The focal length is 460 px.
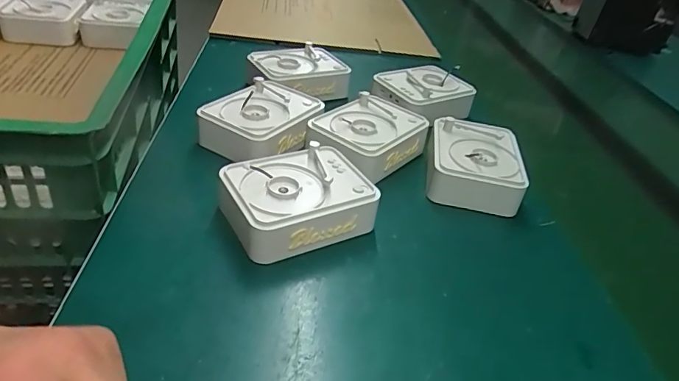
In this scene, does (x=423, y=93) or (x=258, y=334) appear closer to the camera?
(x=258, y=334)

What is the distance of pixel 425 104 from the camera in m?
0.592

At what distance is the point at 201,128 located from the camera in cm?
50.4

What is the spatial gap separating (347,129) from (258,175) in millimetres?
138

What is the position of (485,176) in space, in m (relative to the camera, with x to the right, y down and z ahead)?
(0.146, -0.014, 0.464)

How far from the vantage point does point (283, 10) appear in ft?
3.373

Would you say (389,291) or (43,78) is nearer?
(389,291)

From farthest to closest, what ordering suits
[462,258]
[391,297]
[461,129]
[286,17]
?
1. [286,17]
2. [461,129]
3. [462,258]
4. [391,297]

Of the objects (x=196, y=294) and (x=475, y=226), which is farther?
(x=475, y=226)

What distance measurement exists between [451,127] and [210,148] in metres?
0.271

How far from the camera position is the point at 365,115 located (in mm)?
534

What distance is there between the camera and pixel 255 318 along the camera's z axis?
1.123ft

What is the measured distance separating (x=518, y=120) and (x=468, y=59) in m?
0.393

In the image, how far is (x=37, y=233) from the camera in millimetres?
449

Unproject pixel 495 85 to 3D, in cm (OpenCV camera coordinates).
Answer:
(30.6, -20.5, 90.6)

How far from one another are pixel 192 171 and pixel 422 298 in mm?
276

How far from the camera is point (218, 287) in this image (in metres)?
0.366

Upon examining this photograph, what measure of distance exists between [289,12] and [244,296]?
2.684ft

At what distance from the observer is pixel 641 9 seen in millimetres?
990

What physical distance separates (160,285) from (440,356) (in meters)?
0.219

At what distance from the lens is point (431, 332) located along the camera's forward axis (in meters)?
0.355

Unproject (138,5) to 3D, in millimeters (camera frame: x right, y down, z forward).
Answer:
(-337, -311, 780)

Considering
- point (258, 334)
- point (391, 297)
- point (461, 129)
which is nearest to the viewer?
point (258, 334)
